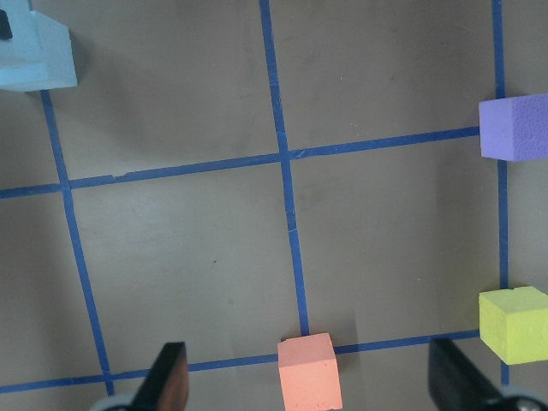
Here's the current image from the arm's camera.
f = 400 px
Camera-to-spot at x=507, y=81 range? It's about 42.1 cm away.
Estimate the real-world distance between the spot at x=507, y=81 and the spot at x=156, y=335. About 48.5 cm.
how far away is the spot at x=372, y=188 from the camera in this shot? Approximately 44.2 cm.
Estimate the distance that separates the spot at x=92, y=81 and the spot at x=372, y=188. Around 32.4 cm.
